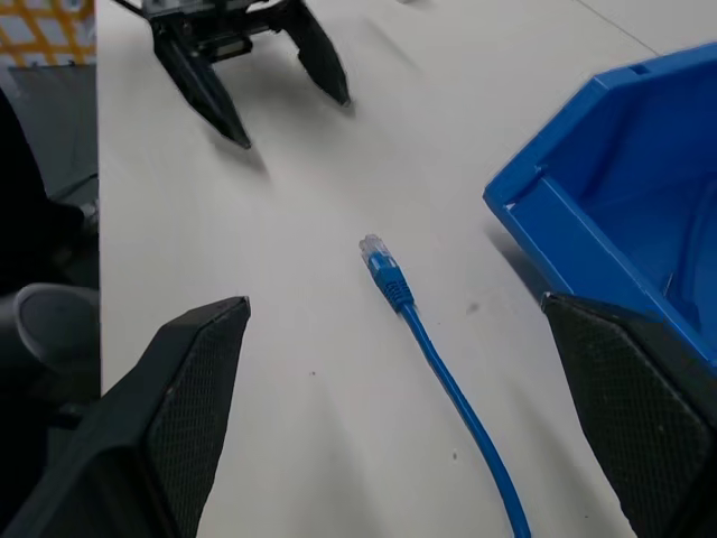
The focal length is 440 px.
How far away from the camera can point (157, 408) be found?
6.0 centimetres

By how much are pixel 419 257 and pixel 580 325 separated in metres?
0.142

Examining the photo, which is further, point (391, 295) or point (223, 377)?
point (391, 295)

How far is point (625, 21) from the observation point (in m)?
0.367

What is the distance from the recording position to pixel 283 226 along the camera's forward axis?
24.0 cm

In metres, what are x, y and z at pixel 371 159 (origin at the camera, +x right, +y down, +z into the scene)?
(0.011, -0.066, 0.270)

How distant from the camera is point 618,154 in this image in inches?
7.79

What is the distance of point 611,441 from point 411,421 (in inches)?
4.35

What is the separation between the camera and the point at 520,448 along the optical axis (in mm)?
173

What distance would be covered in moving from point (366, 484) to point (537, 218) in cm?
12.7

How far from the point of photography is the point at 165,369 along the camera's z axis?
66mm

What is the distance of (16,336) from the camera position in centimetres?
31.9

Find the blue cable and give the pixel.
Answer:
(443, 371)

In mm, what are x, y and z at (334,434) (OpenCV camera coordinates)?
(-7, 67, 178)

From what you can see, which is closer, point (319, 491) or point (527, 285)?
point (319, 491)

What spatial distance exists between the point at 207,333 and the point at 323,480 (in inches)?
4.60

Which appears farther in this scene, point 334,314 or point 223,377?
point 334,314

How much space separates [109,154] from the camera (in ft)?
0.934
